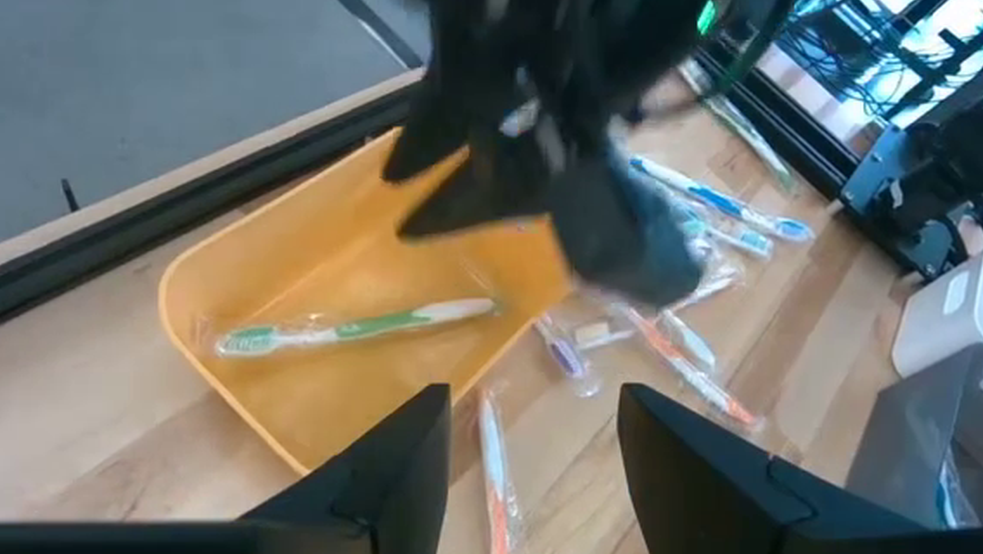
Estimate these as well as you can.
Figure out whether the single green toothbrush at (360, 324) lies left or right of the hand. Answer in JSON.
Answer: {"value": "left"}
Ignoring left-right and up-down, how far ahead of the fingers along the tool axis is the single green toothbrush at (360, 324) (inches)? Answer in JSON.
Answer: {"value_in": 8.8}
